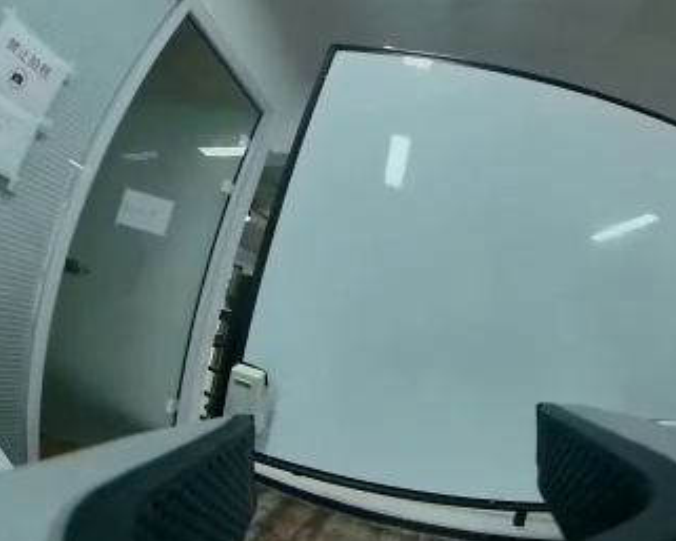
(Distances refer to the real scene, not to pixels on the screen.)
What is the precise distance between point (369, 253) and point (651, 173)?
25.14 inches

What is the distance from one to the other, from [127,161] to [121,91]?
30.7cm

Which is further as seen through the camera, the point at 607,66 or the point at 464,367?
the point at 607,66

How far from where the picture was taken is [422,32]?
1.867 m

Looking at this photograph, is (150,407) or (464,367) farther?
(150,407)

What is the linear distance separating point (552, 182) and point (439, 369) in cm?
41.5

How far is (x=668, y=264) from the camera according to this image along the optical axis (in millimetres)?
430

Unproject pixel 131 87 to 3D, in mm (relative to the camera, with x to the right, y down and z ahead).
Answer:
(-912, -772, 1167)

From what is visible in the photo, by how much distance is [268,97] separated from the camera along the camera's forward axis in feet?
6.615

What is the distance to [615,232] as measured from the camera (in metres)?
0.465

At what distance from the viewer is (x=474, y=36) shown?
1.747 meters

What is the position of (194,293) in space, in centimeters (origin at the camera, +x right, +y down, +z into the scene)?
(-88.0, 14.2, 190.8)

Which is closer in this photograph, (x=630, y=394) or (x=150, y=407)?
(x=630, y=394)

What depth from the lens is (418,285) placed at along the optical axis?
20.83 inches

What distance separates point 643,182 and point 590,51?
1922mm

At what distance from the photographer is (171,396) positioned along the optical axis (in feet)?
6.023

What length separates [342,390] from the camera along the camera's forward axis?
52.4 centimetres

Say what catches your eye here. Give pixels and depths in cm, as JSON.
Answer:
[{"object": "box", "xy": [243, 396], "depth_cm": 48.7}]
